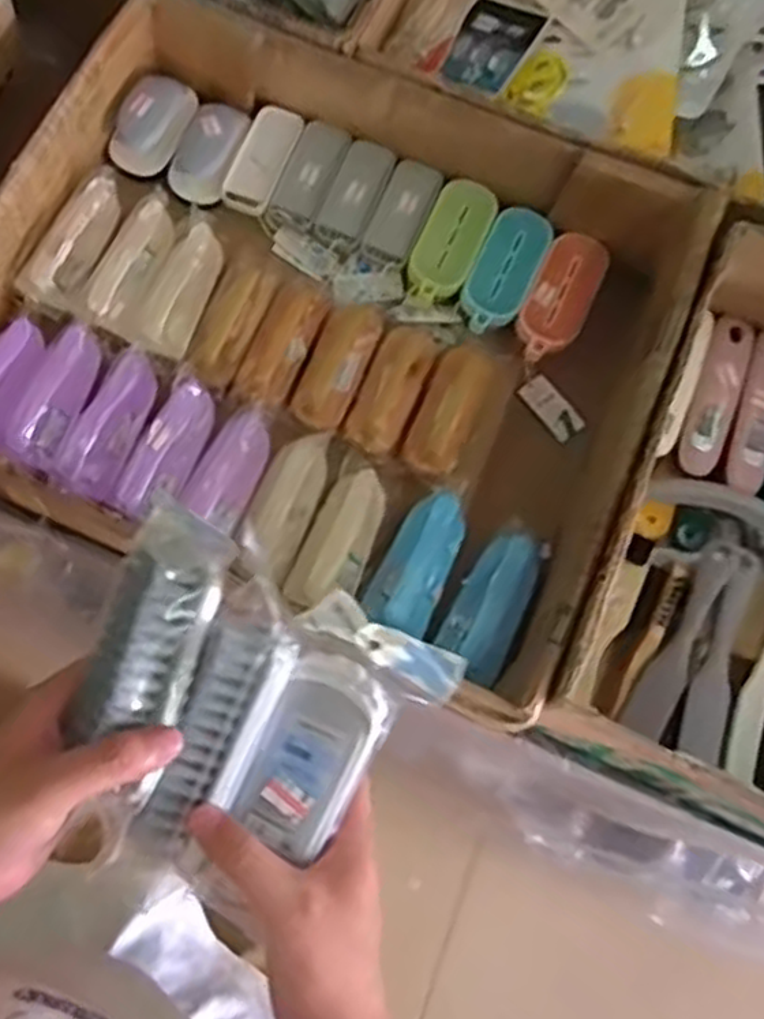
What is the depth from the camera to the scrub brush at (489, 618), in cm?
75.9
